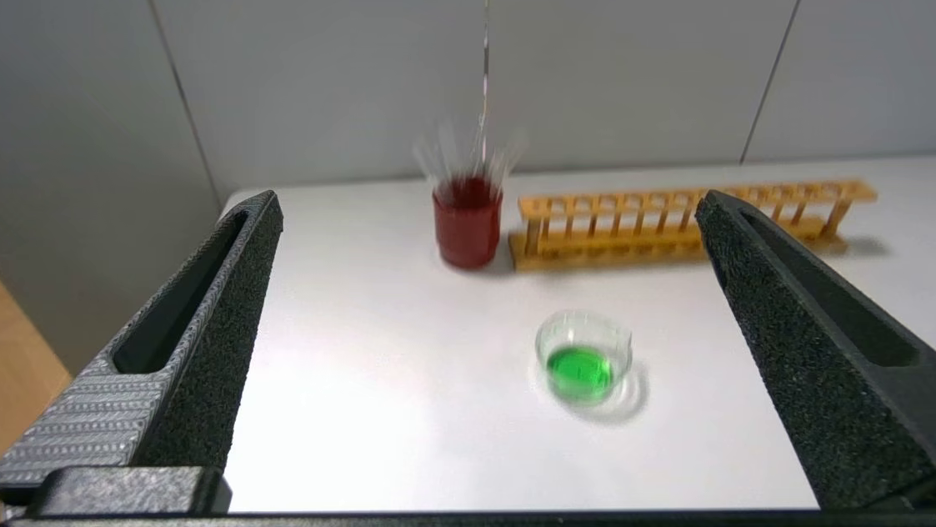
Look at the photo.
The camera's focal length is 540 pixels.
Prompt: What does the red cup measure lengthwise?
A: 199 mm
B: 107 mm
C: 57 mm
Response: B

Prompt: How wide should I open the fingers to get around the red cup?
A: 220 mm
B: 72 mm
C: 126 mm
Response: B

